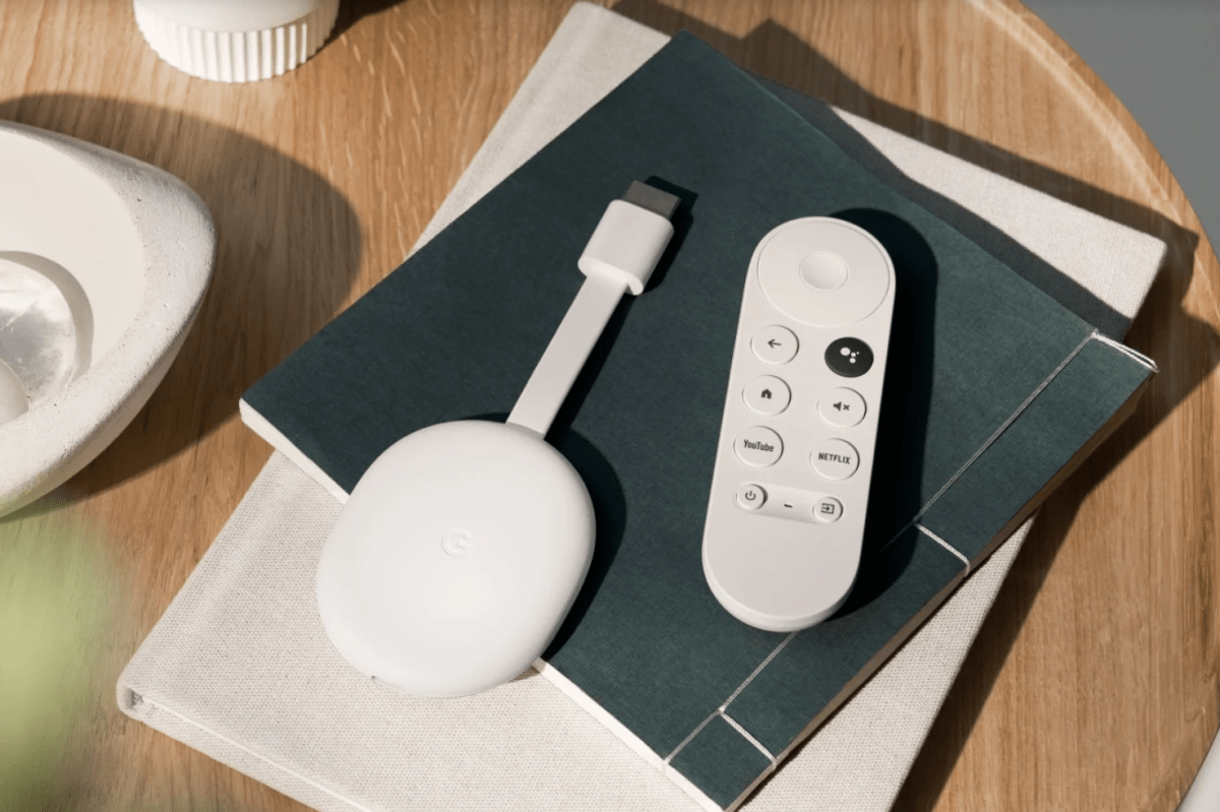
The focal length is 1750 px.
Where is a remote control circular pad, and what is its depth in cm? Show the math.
Position in the image: (824, 272)
Opposite edges: (758, 261), (889, 282)
Apparent span = √((889 - 758)² + (282 - 261)²) = 133 px
Actual span ≈ 3.5 cm
Distance from the camera = focal length · actual span / apparent span = 1750 · 3.5 / 133 = 46.1 cm
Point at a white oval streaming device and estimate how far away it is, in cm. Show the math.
Position in the image: (482, 510)
Opposite edges: (386, 682), (665, 191)
Apparent span = √((665 - 386)² + (682 - 191)²) = 565 px
Actual span ≈ 13.7 cm
Distance from the camera = focal length · actual span / apparent span = 1750 · 13.7 / 565 = 42.4 cm
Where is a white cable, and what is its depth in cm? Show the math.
Position in the image: (598, 295)
Opposite edges: (525, 427), (659, 190)
Apparent span = √((659 - 525)² + (427 - 190)²) = 272 px
Actual span ≈ 7.4 cm
Distance from the camera = focal length · actual span / apparent span = 1750 · 7.4 / 272 = 47.6 cm
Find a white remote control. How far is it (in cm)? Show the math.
Position in the image: (798, 426)
Opposite edges: (769, 630), (828, 217)
Apparent span = √((828 - 769)² + (630 - 217)²) = 417 px
Actual span ≈ 10.6 cm
Distance from the camera = focal length · actual span / apparent span = 1750 · 10.6 / 417 = 44.5 cm
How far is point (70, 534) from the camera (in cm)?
46.7
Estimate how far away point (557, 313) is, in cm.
47.6
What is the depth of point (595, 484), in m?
0.452
